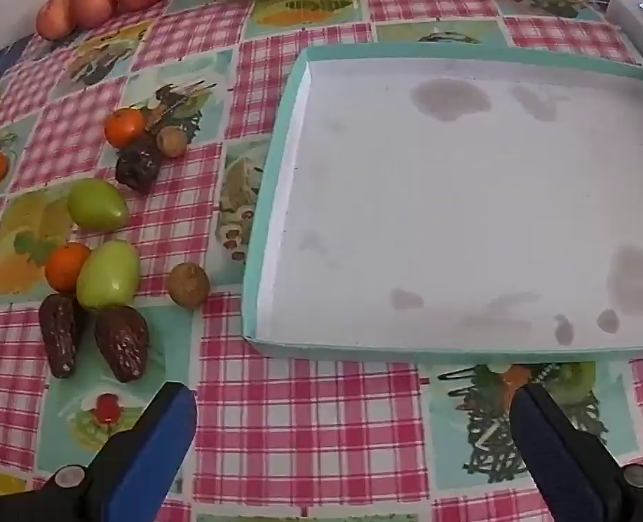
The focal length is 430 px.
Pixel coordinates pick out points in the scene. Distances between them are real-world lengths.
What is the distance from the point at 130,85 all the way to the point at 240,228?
0.775 ft

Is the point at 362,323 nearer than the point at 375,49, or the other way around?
the point at 362,323

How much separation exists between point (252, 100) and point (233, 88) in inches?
1.11

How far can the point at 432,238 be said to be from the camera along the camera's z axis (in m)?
0.25

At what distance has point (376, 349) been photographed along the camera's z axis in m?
0.20

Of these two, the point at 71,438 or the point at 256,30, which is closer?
the point at 71,438

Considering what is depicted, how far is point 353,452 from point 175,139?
253 mm

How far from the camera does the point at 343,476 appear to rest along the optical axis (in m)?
0.20

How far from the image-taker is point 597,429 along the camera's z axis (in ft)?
0.60

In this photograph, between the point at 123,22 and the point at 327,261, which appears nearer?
the point at 327,261

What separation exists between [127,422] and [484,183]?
0.879 feet

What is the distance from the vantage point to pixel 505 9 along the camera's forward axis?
340mm

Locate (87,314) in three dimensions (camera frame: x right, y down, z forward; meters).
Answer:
(-0.163, 0.036, 0.266)

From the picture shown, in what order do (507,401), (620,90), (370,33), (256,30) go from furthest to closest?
(256,30) > (370,33) > (620,90) > (507,401)

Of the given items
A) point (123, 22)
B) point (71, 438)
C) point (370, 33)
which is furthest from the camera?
point (123, 22)

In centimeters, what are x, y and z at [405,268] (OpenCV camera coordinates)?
(4.8, 0.4, 24.4)

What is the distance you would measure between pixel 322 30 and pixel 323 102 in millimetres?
100

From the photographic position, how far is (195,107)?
0.35m

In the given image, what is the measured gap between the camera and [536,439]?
0.09 metres

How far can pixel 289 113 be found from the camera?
0.29 metres

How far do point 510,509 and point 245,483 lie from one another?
5.34 inches

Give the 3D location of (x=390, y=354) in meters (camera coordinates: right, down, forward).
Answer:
(0.034, 0.046, 0.204)

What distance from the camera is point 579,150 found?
0.858ft
